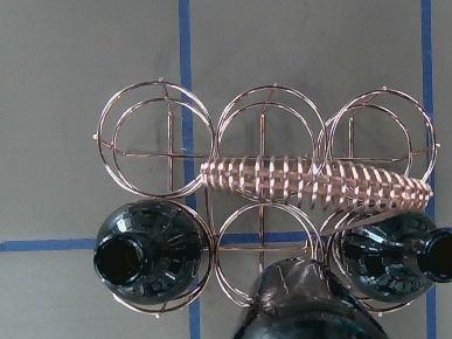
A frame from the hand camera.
**teleop here, will the bottle at (146, 246) fit between the pads at 0.1 metres open?**
Yes.

**Find the depth of the bottle at (146, 246). Give it in metres. No need to be exact. Just the number.**
0.27

